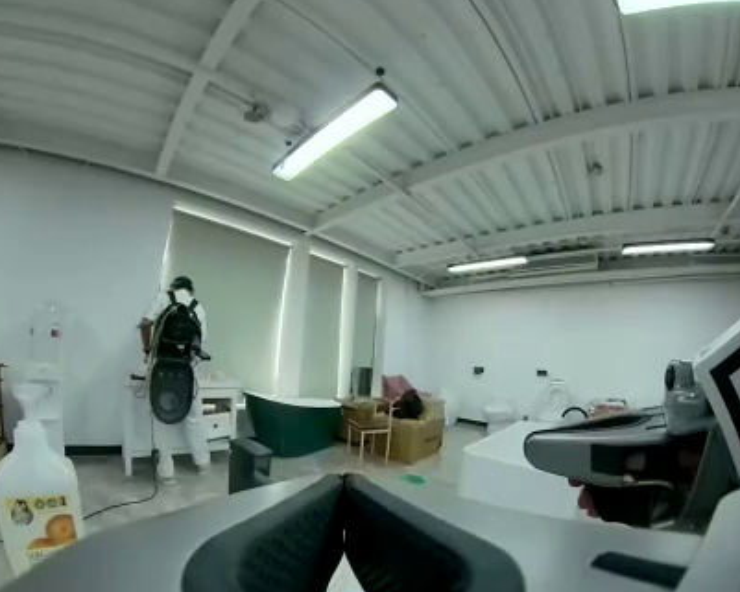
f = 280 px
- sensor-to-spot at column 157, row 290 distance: 2.40 m
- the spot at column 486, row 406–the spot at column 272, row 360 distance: 3.62 m
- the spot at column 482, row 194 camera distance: 3.13 m
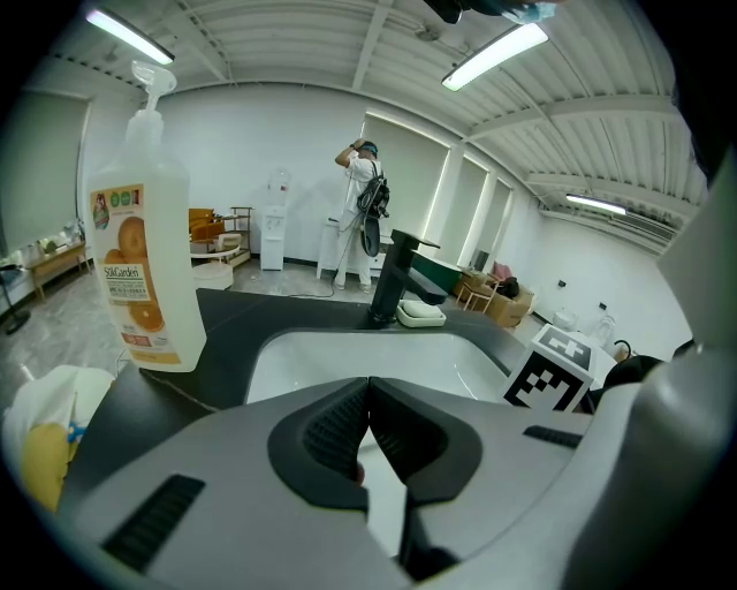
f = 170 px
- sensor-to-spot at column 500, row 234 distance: 3.31 m
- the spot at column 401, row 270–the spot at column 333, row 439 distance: 0.29 m
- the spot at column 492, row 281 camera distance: 2.57 m
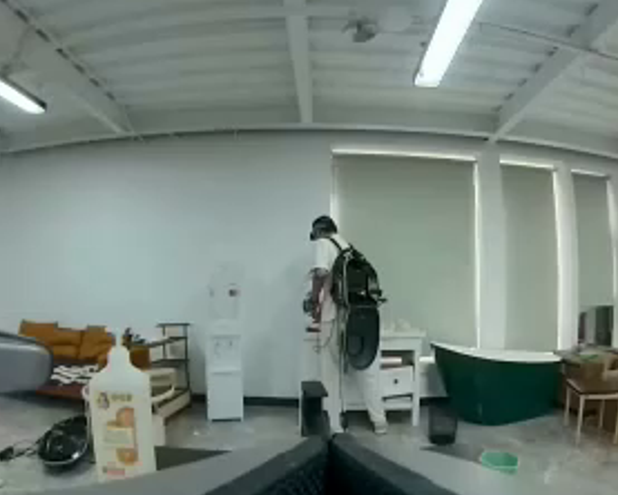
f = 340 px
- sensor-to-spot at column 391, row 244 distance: 3.41 m
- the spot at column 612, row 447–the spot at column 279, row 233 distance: 3.43 m
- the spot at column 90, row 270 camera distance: 3.37 m
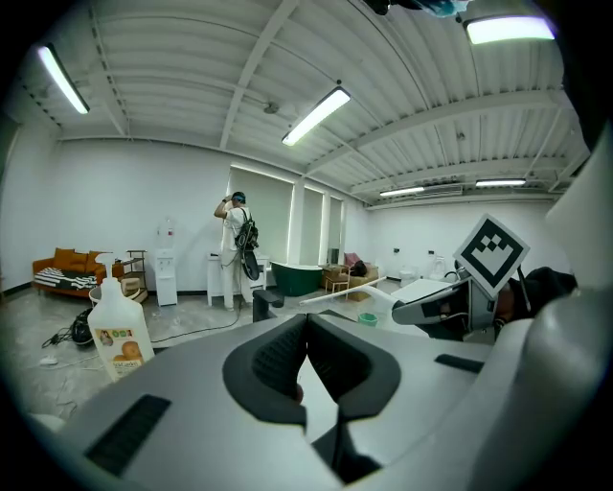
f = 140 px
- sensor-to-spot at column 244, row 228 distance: 1.95 m
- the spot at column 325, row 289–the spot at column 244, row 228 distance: 2.36 m
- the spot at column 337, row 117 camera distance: 1.77 m
